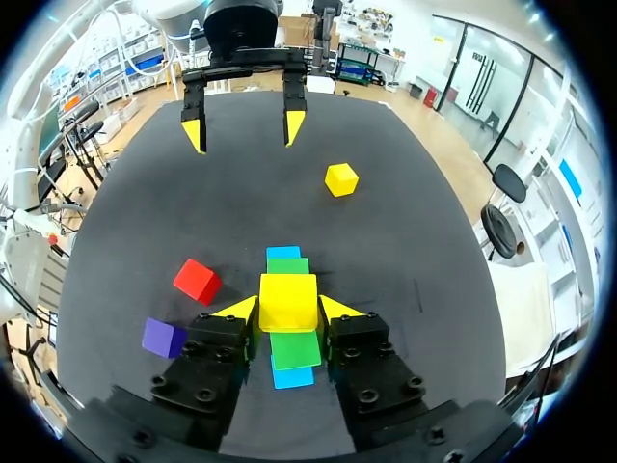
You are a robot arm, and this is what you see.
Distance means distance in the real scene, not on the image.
| dist the spot at column 180, row 94 to the spot at column 382, row 121 | 331.1 cm |
| 3D dist the spot at column 325, row 164 to the spot at column 362, row 122 | 19.8 cm |
| the spot at column 290, row 273 camera range | 14.0 cm |
| the spot at column 461, row 200-the spot at column 429, row 299 closer to camera | the spot at column 429, row 299 |
| the spot at column 180, row 94 compared to the spot at column 382, row 121, nearer | the spot at column 382, row 121 |
